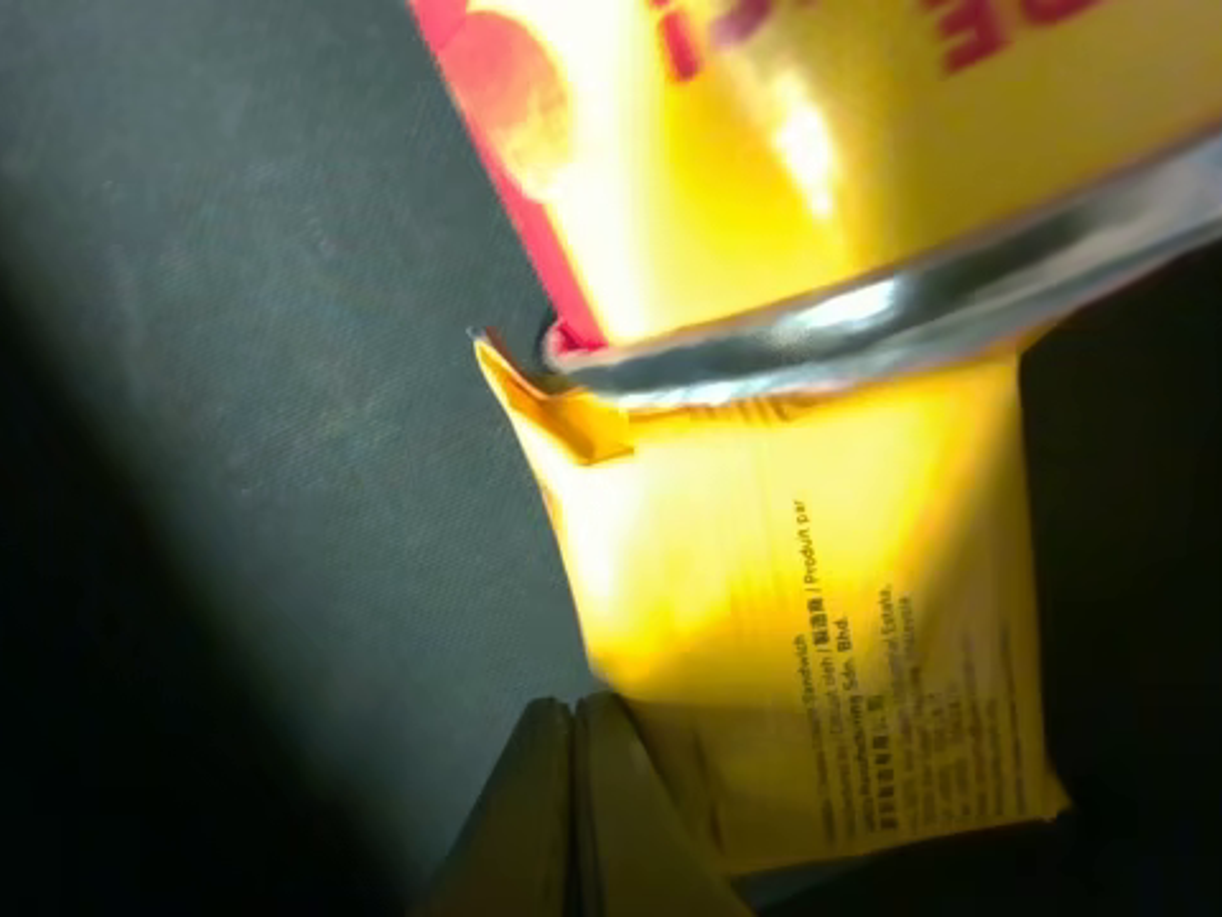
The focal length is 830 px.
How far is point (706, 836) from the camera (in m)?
0.089
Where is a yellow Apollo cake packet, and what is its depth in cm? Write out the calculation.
Position in the image: (798, 538)
Edges: (580, 611), (1030, 559)
Apparent size = √((1030 − 580)² + (611 − 559)²) = 453 px
Actual size ≈ 4.6 cm
Depth = focal length × actual size ÷ apparent size = 830 × 4.6 ÷ 453 = 8.4 cm
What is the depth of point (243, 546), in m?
0.107
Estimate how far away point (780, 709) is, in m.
0.086
